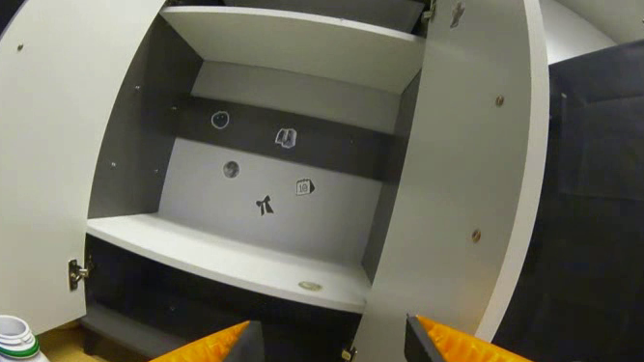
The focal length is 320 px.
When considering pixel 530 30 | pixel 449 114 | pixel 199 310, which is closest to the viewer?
pixel 530 30

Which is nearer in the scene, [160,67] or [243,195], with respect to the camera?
[160,67]

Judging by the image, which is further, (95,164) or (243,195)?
(243,195)

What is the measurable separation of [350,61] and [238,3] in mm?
373

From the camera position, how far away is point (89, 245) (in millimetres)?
414

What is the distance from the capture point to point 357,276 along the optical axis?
0.54m

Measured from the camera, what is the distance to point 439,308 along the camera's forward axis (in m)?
0.20

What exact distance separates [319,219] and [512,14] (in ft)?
1.81

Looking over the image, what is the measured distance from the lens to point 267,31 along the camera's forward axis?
0.49 meters

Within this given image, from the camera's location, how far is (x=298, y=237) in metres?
0.64

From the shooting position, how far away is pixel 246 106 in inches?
25.81

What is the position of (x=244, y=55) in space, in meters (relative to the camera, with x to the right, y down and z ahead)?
(-0.170, -0.312, 0.611)

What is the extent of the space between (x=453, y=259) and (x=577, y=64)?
1.29m

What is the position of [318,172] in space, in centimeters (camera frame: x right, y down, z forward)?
(-0.8, -2.1, 64.5)

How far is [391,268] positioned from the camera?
1.110 ft

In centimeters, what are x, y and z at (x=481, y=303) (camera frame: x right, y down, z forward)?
(9.1, 7.9, 14.7)

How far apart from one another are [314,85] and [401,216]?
43.1cm

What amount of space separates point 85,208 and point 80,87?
0.22 m

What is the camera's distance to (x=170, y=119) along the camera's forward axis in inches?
24.14

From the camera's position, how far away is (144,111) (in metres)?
0.51

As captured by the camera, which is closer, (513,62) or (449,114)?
(513,62)

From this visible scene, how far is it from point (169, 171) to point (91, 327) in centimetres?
43.0

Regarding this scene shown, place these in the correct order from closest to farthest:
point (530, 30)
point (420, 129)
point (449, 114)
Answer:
point (530, 30) < point (449, 114) < point (420, 129)
